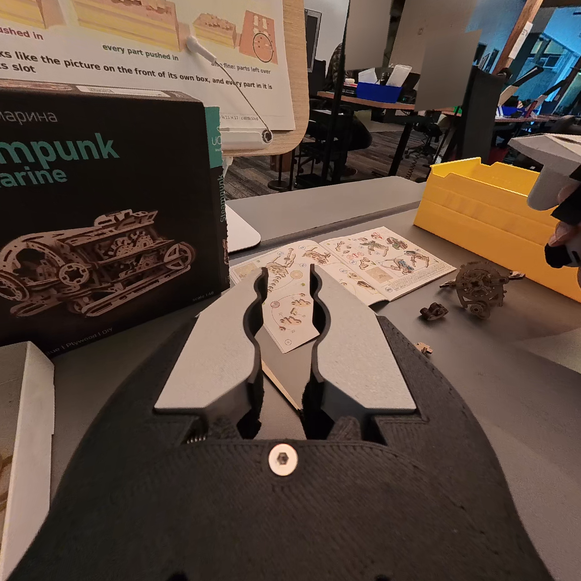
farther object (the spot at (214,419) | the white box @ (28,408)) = The white box @ (28,408).
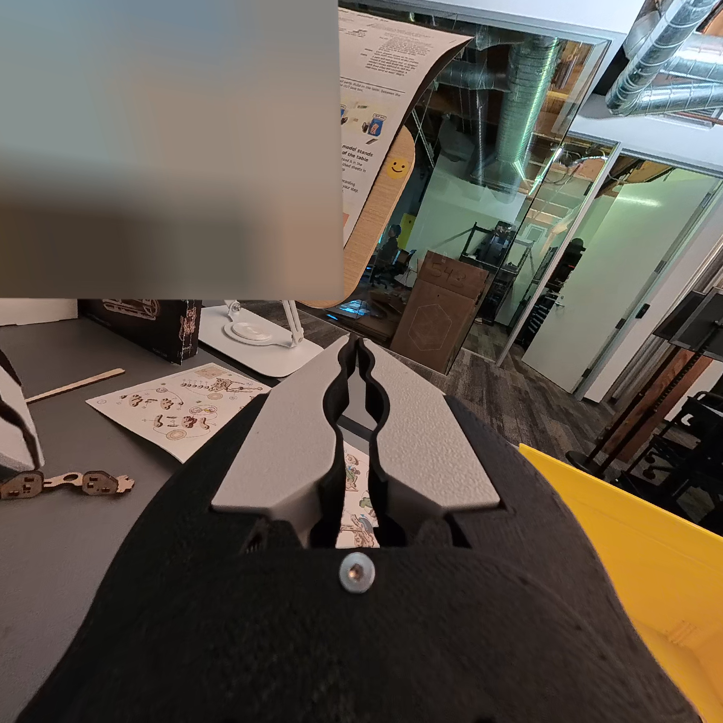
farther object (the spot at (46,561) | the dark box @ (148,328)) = The dark box @ (148,328).
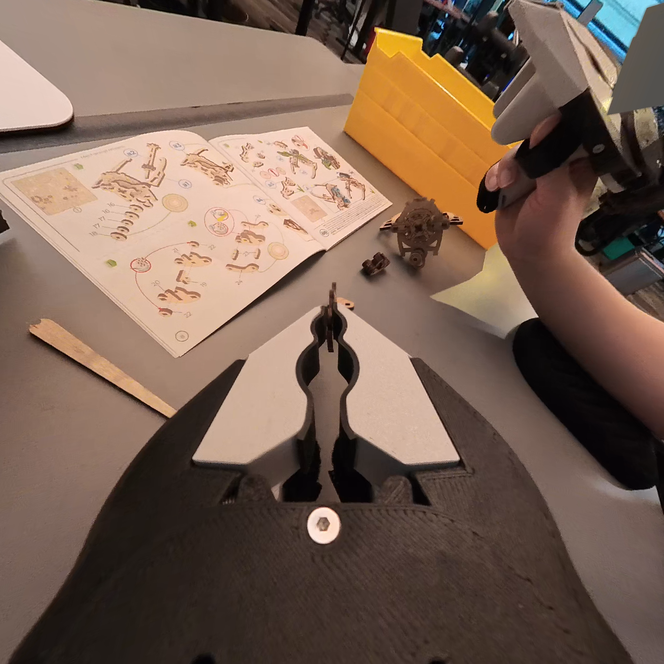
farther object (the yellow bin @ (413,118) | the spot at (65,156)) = The yellow bin @ (413,118).
